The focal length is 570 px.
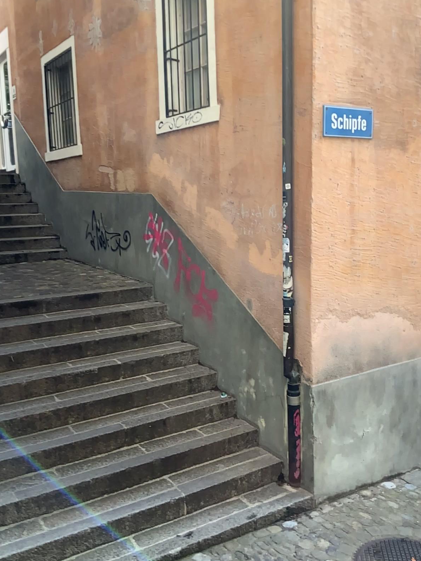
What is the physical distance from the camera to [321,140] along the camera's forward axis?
4066 mm

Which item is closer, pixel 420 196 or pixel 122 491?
pixel 122 491

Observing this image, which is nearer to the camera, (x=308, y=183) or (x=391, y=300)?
(x=308, y=183)

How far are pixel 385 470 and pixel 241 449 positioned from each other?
128cm

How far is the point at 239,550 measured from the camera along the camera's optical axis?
3.73m

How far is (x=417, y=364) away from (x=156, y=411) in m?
2.30

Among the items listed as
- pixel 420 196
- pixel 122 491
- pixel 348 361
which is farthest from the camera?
pixel 420 196

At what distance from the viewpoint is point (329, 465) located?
4.44 m

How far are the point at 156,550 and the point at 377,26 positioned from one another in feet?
13.2

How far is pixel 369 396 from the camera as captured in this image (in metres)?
4.60

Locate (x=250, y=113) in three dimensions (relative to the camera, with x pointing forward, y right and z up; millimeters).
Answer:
(4499, 313, 1322)

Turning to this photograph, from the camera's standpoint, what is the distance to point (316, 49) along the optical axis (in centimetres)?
395

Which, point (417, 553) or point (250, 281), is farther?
point (250, 281)

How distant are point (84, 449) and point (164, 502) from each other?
28.8 inches

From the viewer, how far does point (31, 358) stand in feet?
16.0

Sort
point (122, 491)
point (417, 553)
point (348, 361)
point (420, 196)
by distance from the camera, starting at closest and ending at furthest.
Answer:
point (417, 553) → point (122, 491) → point (348, 361) → point (420, 196)

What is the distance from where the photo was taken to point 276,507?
164 inches

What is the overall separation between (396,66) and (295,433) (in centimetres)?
294

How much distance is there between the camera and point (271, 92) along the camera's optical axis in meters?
4.26

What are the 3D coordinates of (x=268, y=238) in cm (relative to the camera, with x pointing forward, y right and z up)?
(445, 46, 33)

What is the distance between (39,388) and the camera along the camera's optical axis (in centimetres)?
460

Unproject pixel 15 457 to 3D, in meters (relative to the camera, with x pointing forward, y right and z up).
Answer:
(3.97, -1.36, -1.24)

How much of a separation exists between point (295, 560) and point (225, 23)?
161 inches
